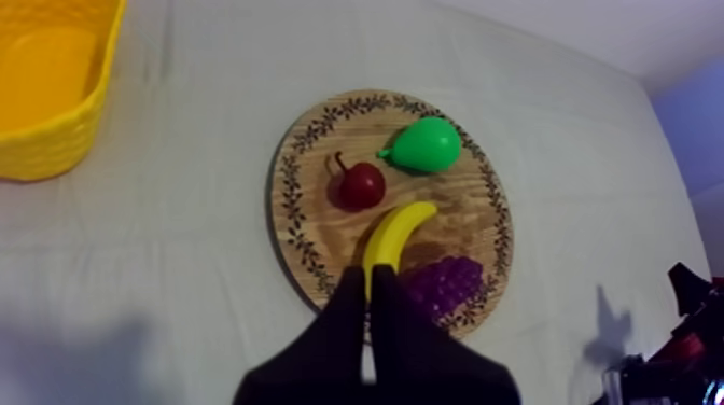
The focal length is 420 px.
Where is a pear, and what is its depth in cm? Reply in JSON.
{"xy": [428, 145], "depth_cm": 48.3}
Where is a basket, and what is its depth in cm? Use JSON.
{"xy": [50, 85], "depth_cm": 35.7}
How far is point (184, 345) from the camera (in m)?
0.35
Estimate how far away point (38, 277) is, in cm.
30.7
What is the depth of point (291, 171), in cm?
44.7
